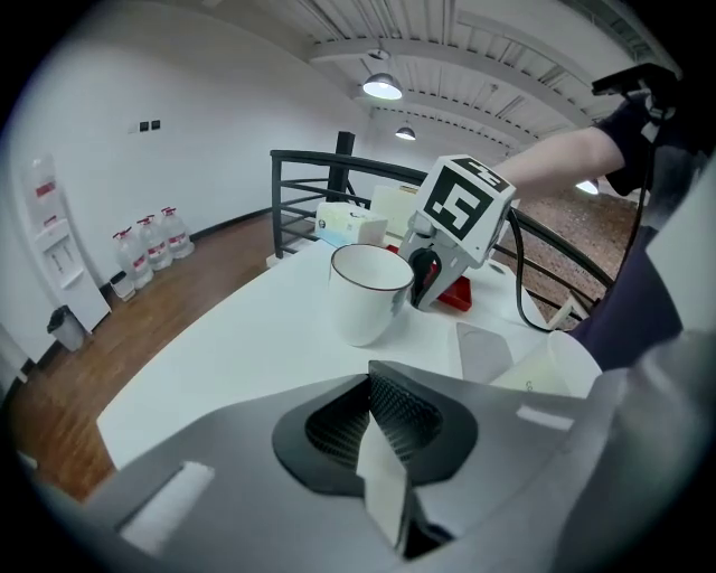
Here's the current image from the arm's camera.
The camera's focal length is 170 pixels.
Measure the straight-line distance from point 351,334 to point 491,193. In mm, please. No need to be exact. Answer in a sentence.
Answer:
The direct distance between point 351,334 and point 491,193 works out to 176 millimetres.
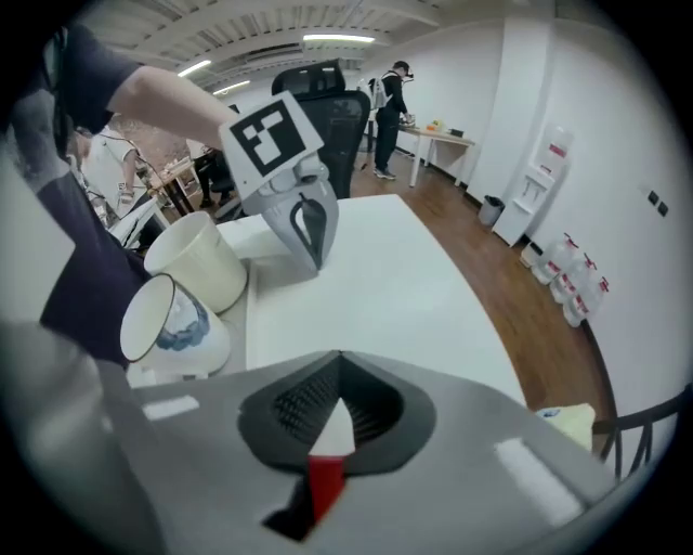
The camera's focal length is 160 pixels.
Measure the straight-line distance from point 340,239 to point 405,285. In mm, please. No need to be exact. Answer in a sentence.
Answer:
The direct distance between point 340,239 and point 405,285 works out to 133 millimetres.
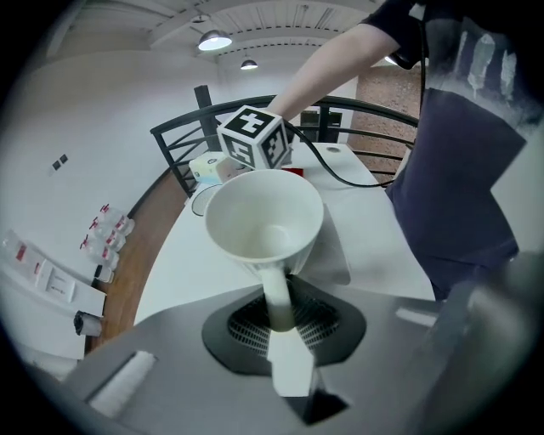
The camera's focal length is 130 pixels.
Measure the straight-line distance from point 331,291 to point 240,286. In mm, please. No need to be exact. Answer in a sentence.
Answer:
The direct distance between point 331,291 and point 240,286 works out to 167 millimetres.
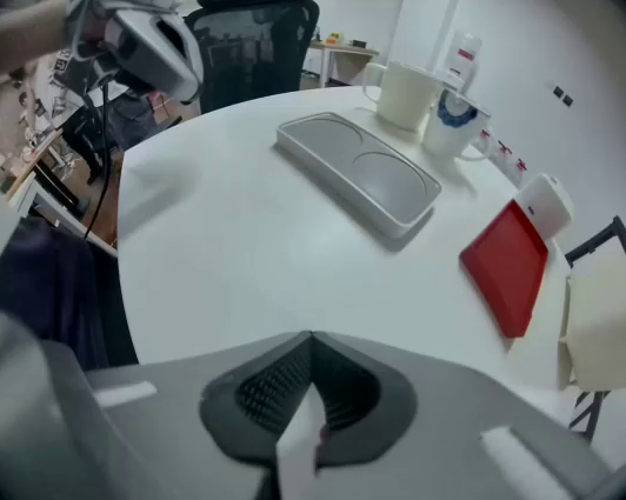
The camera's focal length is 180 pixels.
Measure the straight-line distance from point 446,358 to point 466,345. In mm, please. No need to be exact. Answer in a sentence.
Answer:
The direct distance between point 446,358 and point 466,345 works out to 22 millimetres.
